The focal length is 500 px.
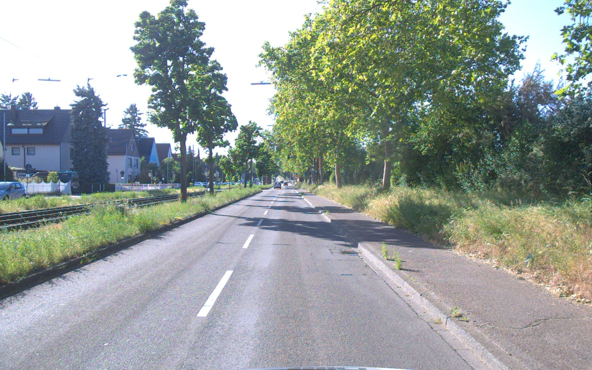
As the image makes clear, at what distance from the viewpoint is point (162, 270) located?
862 centimetres

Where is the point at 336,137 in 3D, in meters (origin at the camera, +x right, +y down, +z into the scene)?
(2.93, -3.49, 41.25)

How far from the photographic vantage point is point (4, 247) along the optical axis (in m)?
7.56

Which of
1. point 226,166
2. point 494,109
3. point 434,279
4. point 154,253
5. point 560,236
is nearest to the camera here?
point 434,279

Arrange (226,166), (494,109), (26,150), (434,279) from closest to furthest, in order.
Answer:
(434,279)
(494,109)
(226,166)
(26,150)

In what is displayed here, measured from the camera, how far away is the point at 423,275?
7.68 meters

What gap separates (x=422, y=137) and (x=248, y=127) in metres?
39.7

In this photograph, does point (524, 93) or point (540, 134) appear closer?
point (540, 134)

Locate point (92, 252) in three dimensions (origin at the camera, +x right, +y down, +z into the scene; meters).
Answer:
(-4.07, 1.31, 9.72)

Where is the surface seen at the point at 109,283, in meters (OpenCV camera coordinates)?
(-2.87, 1.45, 7.47)

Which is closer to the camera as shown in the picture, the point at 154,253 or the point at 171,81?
the point at 154,253

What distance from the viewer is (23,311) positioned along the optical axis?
5.86 metres

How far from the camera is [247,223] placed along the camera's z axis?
17.9 metres

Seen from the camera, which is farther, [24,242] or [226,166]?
[226,166]

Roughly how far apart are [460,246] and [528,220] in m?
2.06

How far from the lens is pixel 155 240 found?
12.9 meters

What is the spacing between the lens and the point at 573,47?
1027cm

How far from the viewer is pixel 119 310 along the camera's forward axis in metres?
5.94

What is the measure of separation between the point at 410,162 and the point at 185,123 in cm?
2107

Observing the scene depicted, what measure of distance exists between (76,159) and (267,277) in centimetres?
6671

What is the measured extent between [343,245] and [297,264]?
3007 mm

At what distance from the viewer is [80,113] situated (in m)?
67.2

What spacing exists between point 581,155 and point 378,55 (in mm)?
11349
